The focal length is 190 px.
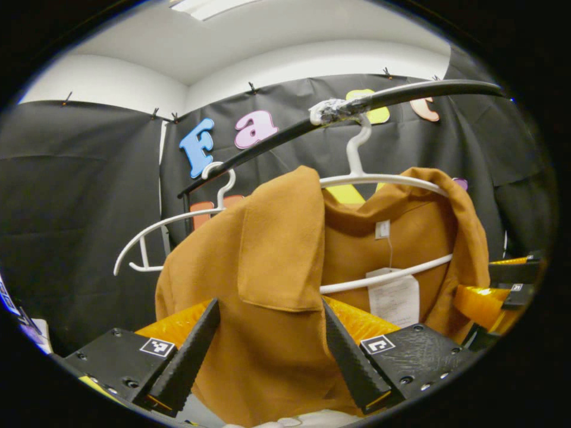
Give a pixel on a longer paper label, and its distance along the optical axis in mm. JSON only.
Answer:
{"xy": [394, 297], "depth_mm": 133}

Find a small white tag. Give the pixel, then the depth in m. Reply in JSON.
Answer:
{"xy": [382, 229], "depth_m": 0.154}

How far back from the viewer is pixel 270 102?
78.8cm

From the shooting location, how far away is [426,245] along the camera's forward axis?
141mm

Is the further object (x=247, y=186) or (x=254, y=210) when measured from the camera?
(x=247, y=186)

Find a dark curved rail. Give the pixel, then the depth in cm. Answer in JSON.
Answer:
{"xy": [351, 110], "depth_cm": 13.8}

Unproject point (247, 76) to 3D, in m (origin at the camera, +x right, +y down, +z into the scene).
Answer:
(-0.296, -1.362, 1.229)

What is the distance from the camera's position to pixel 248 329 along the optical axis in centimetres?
10.5

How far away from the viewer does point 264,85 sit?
0.815 m

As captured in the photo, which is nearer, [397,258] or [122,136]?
[397,258]

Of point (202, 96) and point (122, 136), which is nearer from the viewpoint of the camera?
point (122, 136)

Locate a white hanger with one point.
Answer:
(388, 178)

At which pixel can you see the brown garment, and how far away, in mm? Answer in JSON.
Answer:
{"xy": [274, 279], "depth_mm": 107}

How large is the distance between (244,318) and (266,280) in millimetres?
37

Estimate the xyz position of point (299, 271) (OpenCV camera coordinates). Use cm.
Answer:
(0.8, 3.8, 10.6)

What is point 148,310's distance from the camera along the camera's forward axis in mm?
618

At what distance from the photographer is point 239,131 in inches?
31.97

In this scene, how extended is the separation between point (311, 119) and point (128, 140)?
1.036 metres

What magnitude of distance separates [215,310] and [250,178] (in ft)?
2.449

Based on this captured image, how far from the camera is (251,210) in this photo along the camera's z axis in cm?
13.0

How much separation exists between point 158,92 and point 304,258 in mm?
2085

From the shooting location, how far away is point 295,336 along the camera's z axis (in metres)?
0.100
